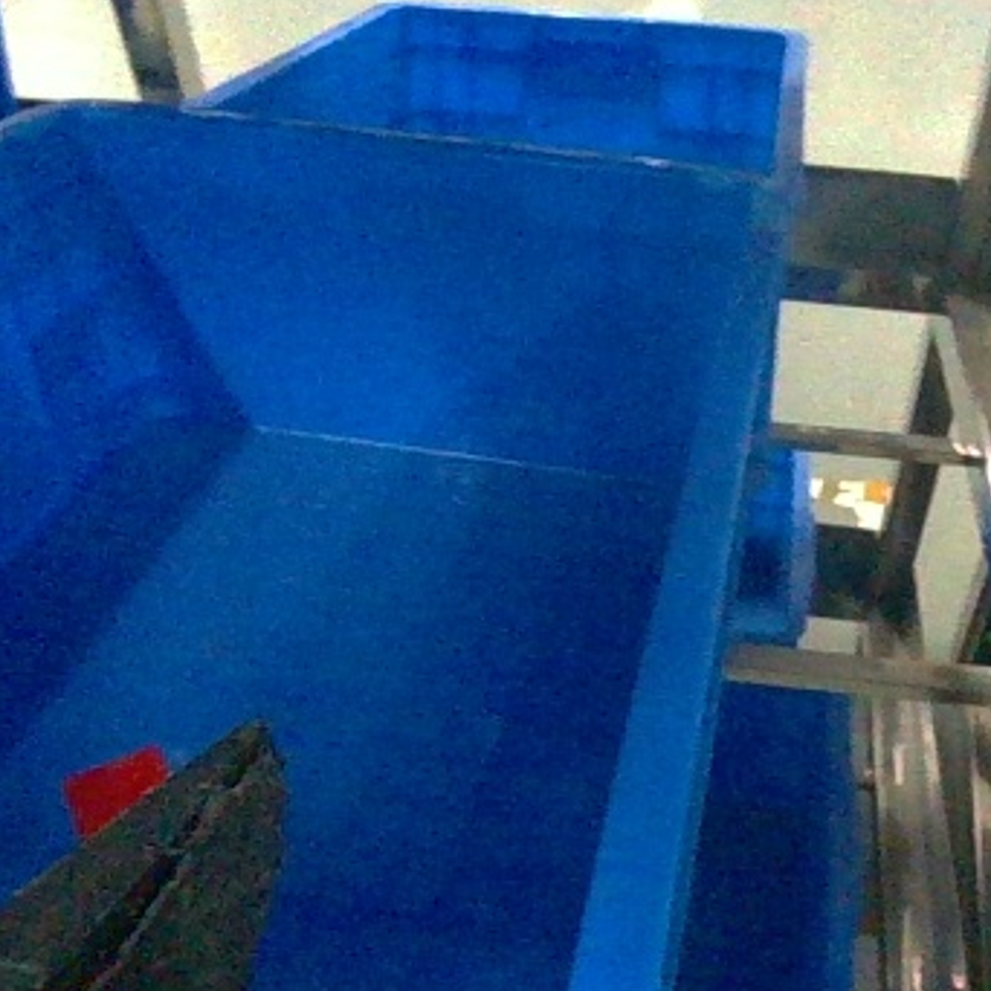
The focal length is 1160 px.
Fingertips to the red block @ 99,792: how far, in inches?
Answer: 13.4
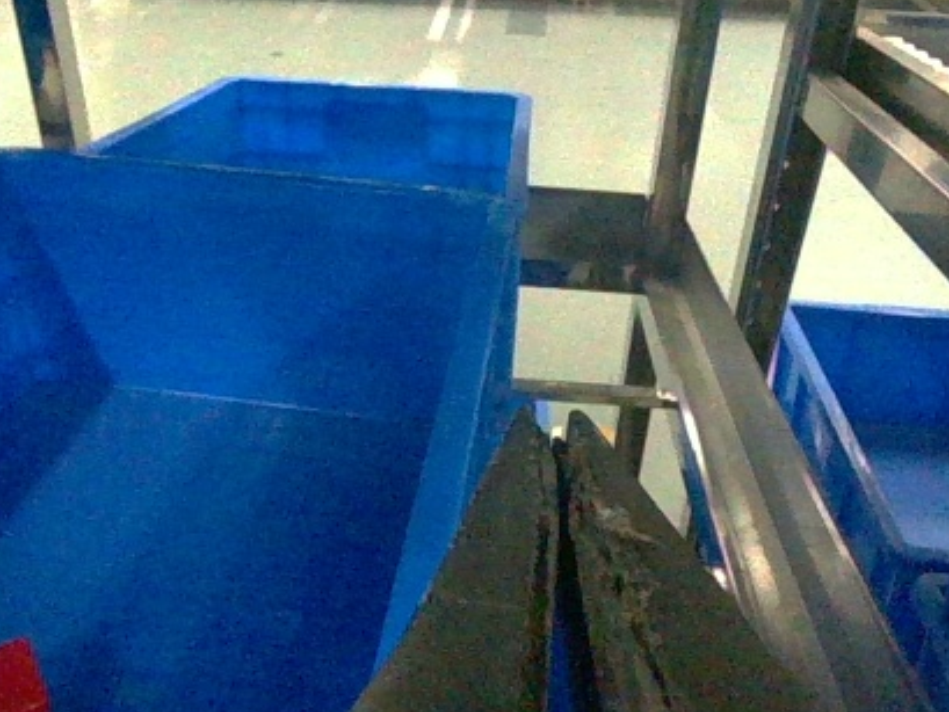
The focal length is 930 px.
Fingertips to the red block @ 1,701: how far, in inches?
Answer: 14.0
